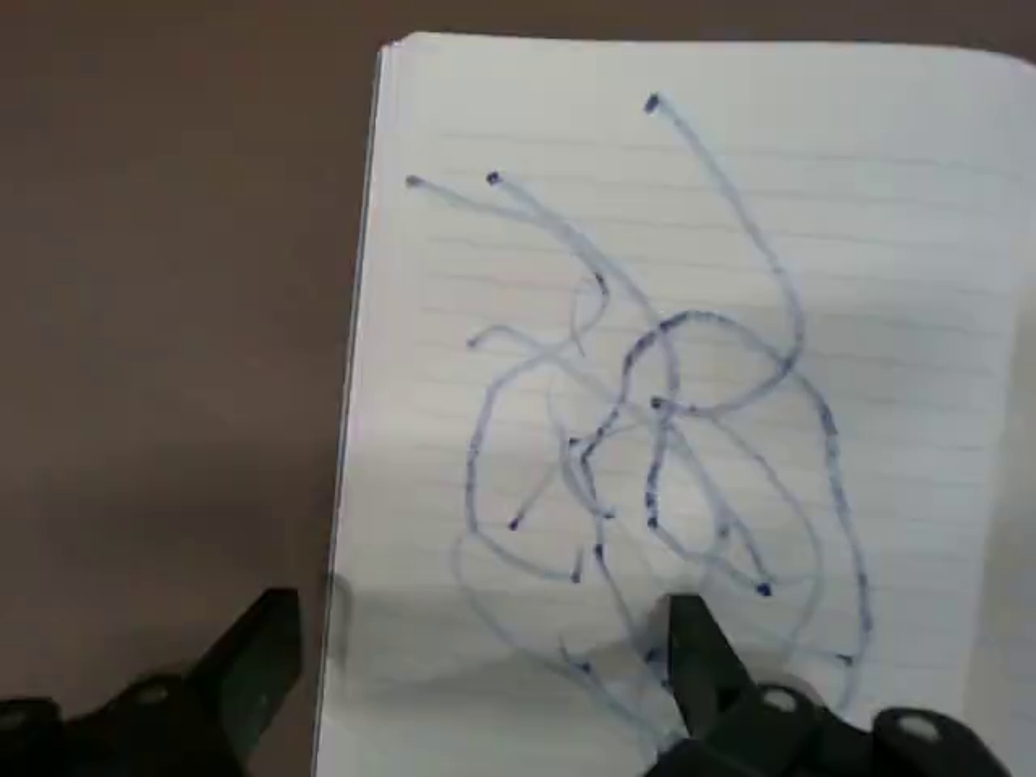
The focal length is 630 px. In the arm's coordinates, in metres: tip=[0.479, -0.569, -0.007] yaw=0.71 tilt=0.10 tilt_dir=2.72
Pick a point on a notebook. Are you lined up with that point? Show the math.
Notebook: pixel (688, 300)
Where the gripper would land: (487, 601)
Error right in the image: about 0.046 m
Error up in the image: about 0.073 m
Image right, in the arm's axes = (cos(yaw), sin(yaw)) = (cos(0.71), sin(0.71)) = (0.758, 0.652)
Image up, in the arm's axes = (-sin(yaw), cos(yaw)) = (-0.652, 0.758)
Move = error right * image right + error up * image up = 0.046 * (0.758, 0.652) + 0.073 * (-0.652, 0.758) = (-0.013, 0.085) m
Goal = tip + move = (0.479, -0.569) + (-0.013, 0.085) = (0.466, -0.484) m
Length of the move = sqrt((-0.013)^2 + 0.085^2) = 0.086 m
Lined up (within 0.02 m)? 0.086 >= 0.02, so no
